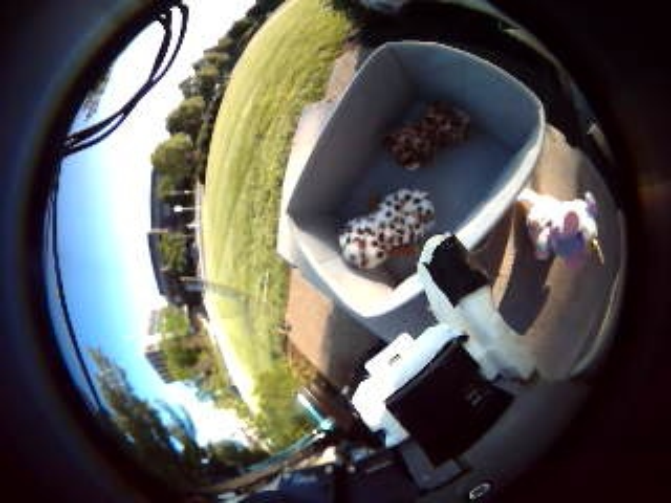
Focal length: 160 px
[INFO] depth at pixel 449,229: 23.4cm
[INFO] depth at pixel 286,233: 59.7cm
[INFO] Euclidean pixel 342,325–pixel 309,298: 42.6cm
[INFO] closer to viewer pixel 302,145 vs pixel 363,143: pixel 363,143
